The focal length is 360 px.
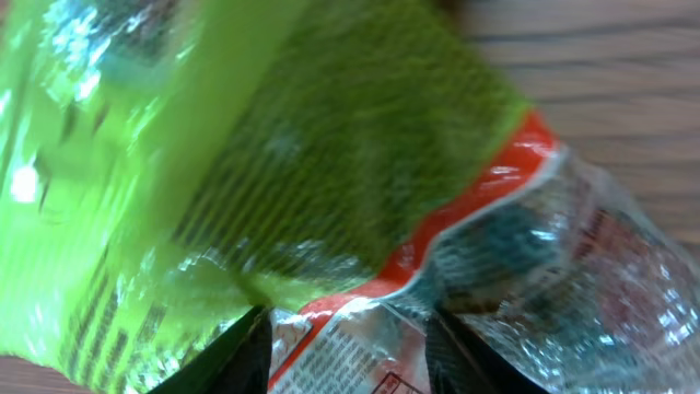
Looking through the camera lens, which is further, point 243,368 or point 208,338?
point 208,338

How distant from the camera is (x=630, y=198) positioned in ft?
0.279

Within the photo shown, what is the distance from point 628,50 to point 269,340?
10.7 cm

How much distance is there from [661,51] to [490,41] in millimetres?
34

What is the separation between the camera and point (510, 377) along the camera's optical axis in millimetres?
59

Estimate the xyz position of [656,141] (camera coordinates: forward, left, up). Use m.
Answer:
(0.080, -0.070, 0.012)

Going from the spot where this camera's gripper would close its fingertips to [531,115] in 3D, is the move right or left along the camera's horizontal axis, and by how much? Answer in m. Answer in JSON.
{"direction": "right", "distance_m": 0.041}

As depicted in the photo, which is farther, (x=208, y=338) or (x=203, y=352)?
(x=208, y=338)

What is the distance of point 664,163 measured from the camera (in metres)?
0.082

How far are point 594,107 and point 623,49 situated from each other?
0.012 meters

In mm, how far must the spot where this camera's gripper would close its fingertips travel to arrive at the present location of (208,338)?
37

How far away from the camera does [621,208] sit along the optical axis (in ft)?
0.278

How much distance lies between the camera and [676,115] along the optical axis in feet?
0.251

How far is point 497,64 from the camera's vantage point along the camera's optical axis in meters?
0.075

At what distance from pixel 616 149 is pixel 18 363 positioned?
239mm

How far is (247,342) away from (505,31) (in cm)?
8.4

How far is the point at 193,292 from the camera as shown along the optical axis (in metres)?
0.090

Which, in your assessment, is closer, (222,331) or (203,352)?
(203,352)

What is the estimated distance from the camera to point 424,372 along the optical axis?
3.73 inches

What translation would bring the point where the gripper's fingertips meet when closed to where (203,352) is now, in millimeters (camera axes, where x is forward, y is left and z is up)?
(-28, 27, 5)

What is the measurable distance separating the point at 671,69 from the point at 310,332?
3.93 inches

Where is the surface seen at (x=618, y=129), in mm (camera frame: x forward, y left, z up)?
(79, -61, 15)

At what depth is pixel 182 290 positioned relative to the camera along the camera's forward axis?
9.0 centimetres

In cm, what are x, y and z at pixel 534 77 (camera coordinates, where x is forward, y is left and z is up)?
(7.6, -4.0, 2.5)
